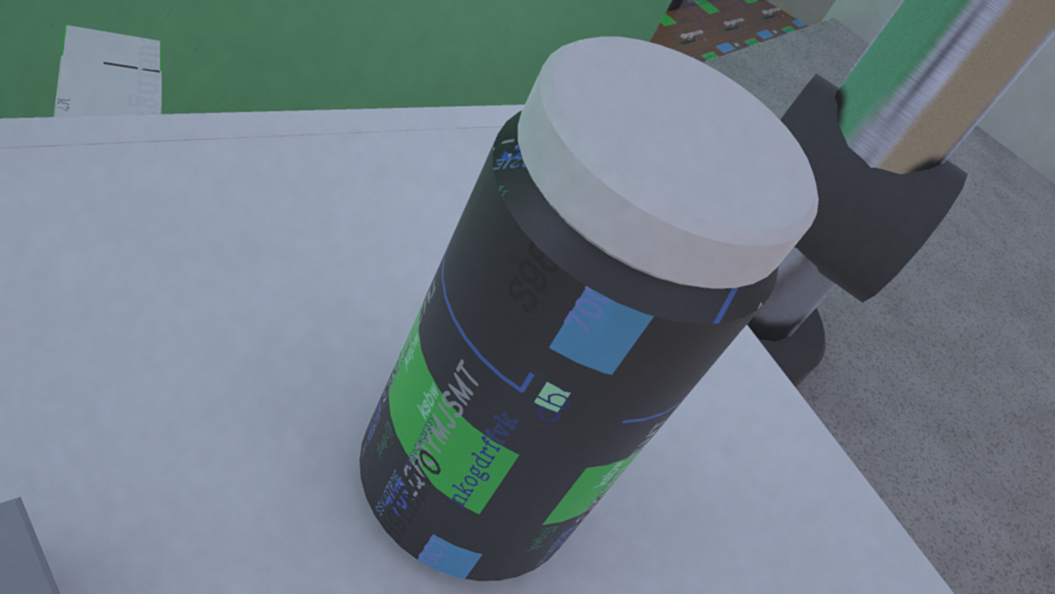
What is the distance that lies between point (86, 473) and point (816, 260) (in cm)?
47.6

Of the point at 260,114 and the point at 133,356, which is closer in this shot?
the point at 133,356

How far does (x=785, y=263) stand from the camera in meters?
0.600

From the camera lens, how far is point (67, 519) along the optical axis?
0.689 ft

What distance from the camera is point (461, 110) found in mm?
379

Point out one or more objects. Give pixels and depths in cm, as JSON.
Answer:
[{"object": "jar", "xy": [579, 301], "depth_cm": 16.1}]

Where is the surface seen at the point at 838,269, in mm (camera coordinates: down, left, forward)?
(-18, -199, 576)

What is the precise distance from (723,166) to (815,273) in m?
0.464

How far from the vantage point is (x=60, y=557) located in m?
0.204

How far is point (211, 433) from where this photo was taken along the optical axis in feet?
0.781

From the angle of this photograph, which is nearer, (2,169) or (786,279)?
(2,169)

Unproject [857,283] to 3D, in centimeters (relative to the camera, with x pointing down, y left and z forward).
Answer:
(-0.9, -21.1, 57.4)

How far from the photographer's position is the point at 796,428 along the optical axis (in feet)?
1.069

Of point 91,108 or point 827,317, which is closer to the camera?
point 91,108

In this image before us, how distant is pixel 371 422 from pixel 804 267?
428 millimetres

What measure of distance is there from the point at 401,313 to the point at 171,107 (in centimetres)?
61.5

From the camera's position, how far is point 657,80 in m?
0.176

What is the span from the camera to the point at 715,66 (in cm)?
100.3
